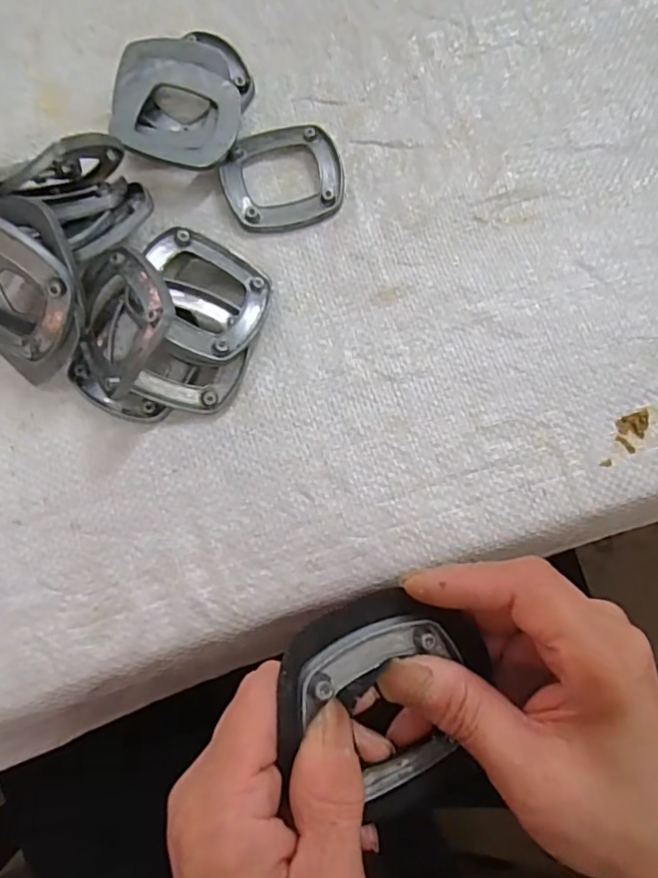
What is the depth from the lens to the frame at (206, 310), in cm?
27.2
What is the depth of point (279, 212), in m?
0.299
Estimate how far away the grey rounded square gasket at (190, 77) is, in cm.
29.8
